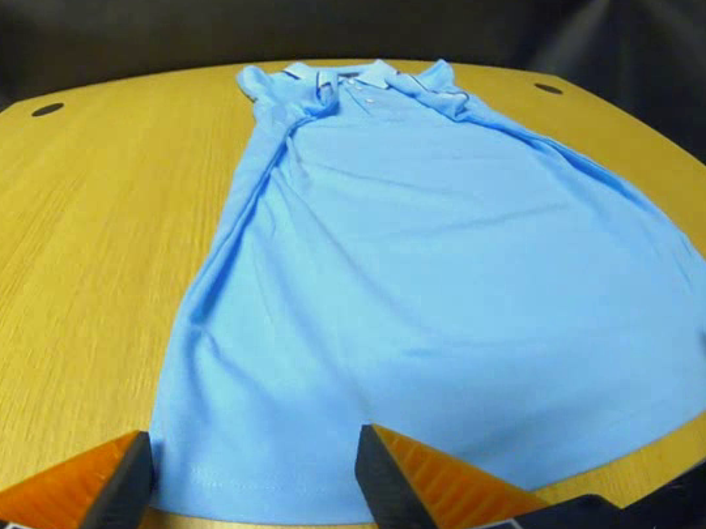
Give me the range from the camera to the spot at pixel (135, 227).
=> 9.7 inches
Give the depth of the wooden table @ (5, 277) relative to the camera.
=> 7.8 inches
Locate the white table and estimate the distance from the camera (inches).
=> no white table visible
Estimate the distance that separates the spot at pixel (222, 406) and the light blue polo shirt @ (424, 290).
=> 4.7 inches
